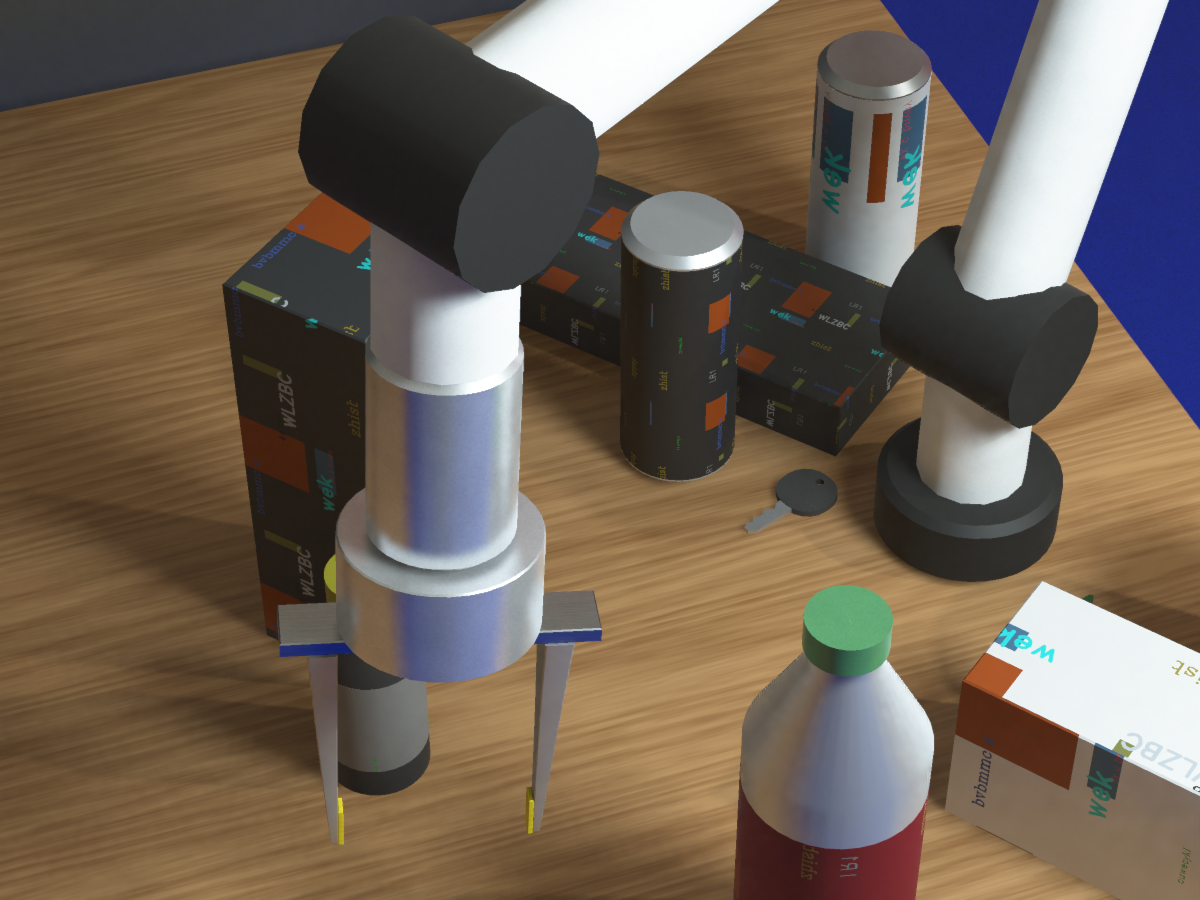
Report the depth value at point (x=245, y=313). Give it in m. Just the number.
1.05
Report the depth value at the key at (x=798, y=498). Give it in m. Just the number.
1.24
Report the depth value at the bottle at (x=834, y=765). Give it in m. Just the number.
0.93
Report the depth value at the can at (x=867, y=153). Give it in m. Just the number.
1.27
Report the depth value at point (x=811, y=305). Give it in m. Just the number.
1.30
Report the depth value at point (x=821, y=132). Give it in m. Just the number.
1.28
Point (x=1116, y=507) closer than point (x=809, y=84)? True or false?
true
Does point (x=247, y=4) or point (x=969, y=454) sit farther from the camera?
point (x=247, y=4)
